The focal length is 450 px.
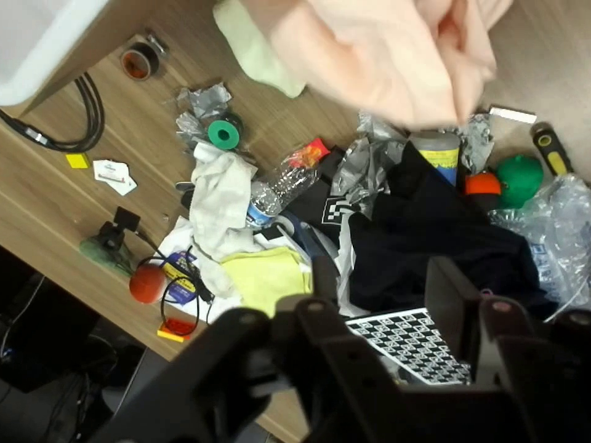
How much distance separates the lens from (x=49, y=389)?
284.0 centimetres

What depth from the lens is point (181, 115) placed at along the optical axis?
27.72 inches

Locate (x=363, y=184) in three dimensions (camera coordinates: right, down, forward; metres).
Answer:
(0.101, -0.055, 0.671)

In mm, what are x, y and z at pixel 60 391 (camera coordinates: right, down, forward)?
(-1486, 1079, 2870)

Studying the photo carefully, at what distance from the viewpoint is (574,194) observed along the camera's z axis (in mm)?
602

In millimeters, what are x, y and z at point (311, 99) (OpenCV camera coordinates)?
(23, -175, 648)

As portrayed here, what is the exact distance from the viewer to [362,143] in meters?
0.67

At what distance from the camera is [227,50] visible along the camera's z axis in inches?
24.80

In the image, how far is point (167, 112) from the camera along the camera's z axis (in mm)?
715

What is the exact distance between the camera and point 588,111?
1.899ft

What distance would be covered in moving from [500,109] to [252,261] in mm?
470

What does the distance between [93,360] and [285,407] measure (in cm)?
196.2

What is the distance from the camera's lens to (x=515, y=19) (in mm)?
531

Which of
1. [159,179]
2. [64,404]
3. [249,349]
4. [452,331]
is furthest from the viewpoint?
[64,404]

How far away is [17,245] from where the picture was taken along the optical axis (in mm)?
1024

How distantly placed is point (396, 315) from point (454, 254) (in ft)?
0.49

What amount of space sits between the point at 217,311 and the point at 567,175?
724 millimetres

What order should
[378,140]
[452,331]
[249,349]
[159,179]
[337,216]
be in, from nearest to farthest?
[249,349] < [452,331] < [378,140] < [337,216] < [159,179]

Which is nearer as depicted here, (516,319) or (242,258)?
(516,319)

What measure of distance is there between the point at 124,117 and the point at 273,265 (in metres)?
0.35

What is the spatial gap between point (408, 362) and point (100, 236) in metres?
0.63

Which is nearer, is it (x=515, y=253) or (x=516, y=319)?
(x=516, y=319)
